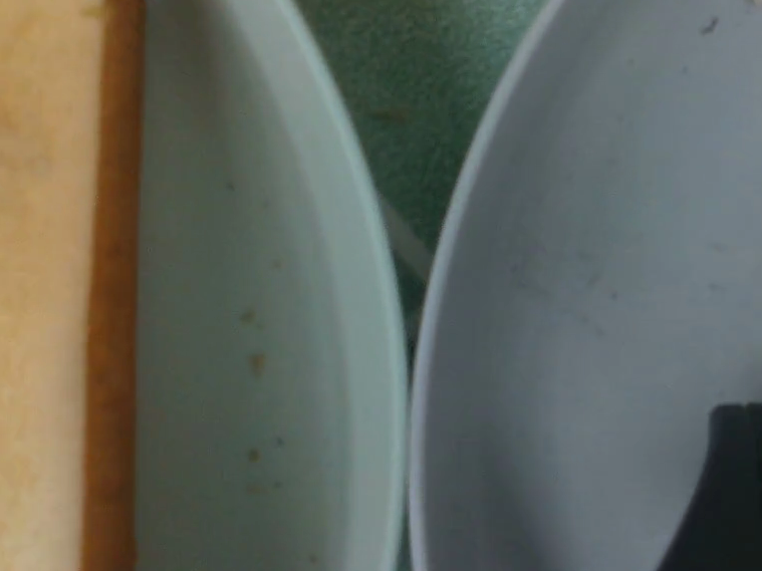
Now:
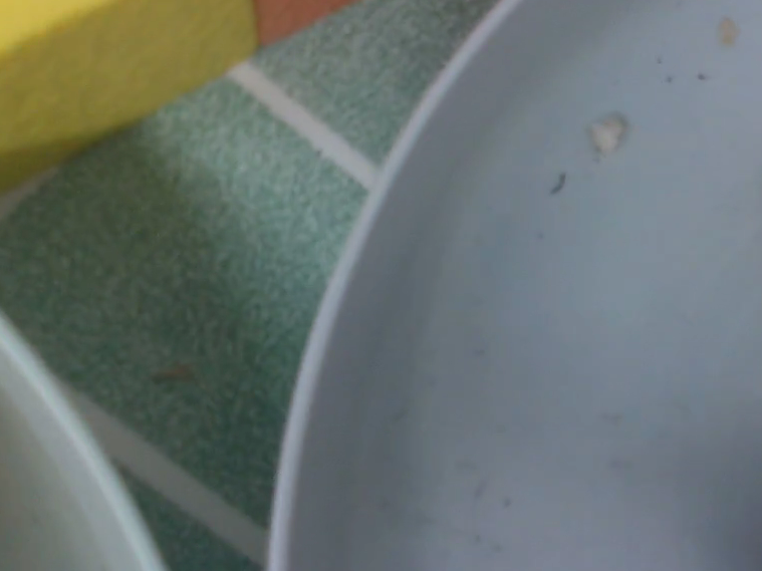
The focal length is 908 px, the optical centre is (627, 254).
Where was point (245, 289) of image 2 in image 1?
[458, 54]
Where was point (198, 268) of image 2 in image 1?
[423, 26]
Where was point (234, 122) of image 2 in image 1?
out of view
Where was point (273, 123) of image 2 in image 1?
out of view
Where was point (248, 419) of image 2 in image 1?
[442, 166]
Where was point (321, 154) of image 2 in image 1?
out of view
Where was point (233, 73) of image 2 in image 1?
out of view
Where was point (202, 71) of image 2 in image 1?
out of view
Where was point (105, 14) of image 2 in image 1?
out of view
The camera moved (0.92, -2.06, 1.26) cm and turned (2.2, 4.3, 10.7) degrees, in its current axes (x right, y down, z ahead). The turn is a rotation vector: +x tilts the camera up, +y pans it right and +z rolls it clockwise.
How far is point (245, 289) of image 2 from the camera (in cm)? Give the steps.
In image 1: (458, 54)
Lens distortion: small
Corrected for the turn = (458, 54) rotated by (-2.2, -4.3, -10.7) degrees = (357, 128)
Disparity in y = 128 - 289 = -161 px
Pixels from centre = 128 - 254 = -126 px
Depth = (focal length * move down - pixels from centre * move ahead) / disparity = (908 * (-2.06) - (-126) * 1.26) / (-161) = (-1870.48 - (-158.76)) / (-161) = -1711.72 / (-161) = 10.6 cm
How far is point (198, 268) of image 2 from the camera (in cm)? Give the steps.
In image 1: (423, 26)
Lens distortion: small
Corrected for the turn = (423, 26) rotated by (-2.2, -4.3, -10.7) degrees = (316, 107)
Disparity in y = 107 - 268 = -161 px
Pixels from centre = 107 - 254 = -147 px
Depth = (focal length * move down - pixels from centre * move ahead) / disparity = (908 * (-2.06) - (-147) * 1.26) / (-161) = (-1870.48 - (-185.22)) / (-161) = -1685.26 / (-161) = 10.5 cm
